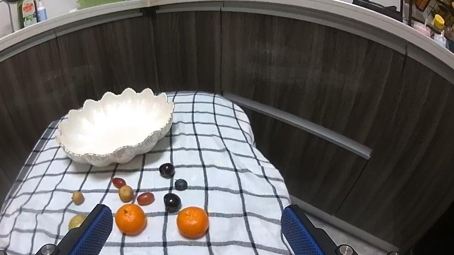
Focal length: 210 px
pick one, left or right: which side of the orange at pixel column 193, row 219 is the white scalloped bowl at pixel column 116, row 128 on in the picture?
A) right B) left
B) left
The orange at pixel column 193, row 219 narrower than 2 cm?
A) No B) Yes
A) No
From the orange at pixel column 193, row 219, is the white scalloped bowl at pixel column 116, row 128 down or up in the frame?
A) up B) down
A) up
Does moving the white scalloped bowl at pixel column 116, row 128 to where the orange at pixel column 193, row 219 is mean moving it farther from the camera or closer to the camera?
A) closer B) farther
A) closer
